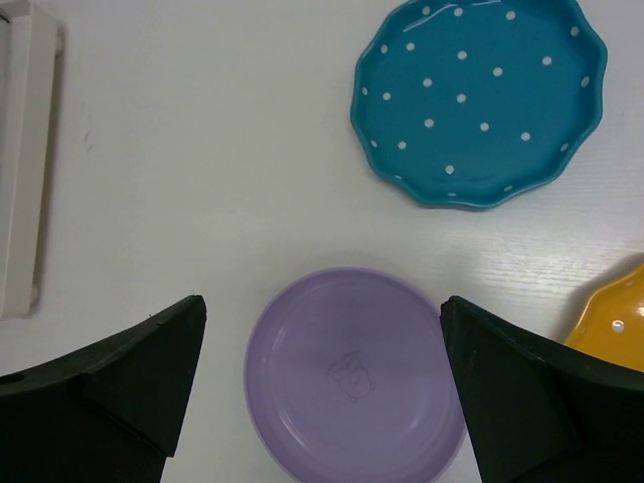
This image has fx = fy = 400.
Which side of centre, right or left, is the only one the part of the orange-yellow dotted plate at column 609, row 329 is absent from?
Left.
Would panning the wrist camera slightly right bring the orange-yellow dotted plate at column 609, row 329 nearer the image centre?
Yes.
